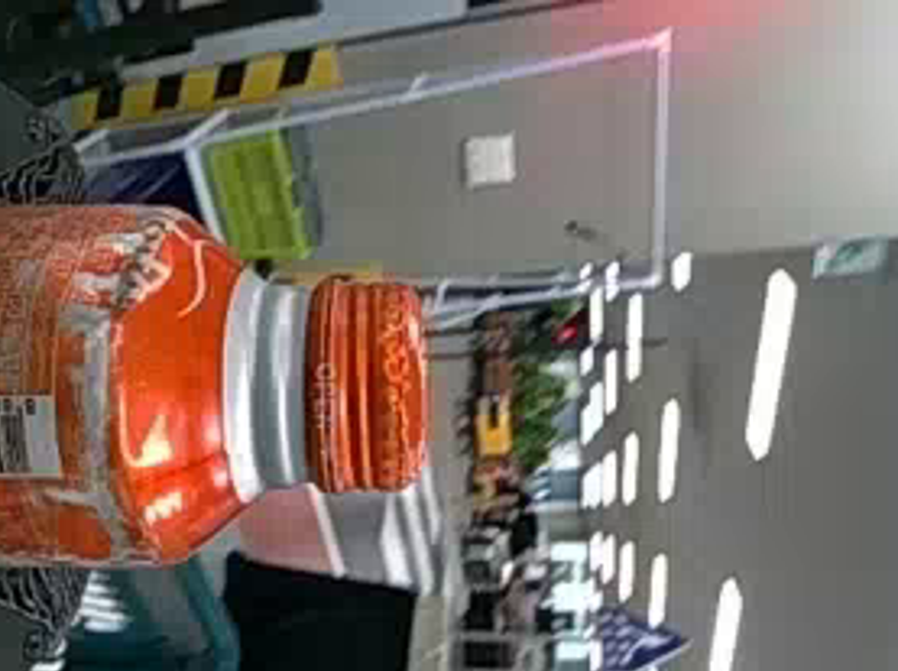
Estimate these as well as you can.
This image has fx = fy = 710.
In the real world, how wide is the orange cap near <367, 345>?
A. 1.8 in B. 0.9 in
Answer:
B
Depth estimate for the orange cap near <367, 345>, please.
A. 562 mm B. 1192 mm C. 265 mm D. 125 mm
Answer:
D
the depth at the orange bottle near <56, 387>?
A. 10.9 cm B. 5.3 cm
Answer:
A
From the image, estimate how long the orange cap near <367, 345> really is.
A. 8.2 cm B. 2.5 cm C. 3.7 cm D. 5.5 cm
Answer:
C
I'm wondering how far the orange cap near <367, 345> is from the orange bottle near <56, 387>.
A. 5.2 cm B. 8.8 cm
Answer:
A
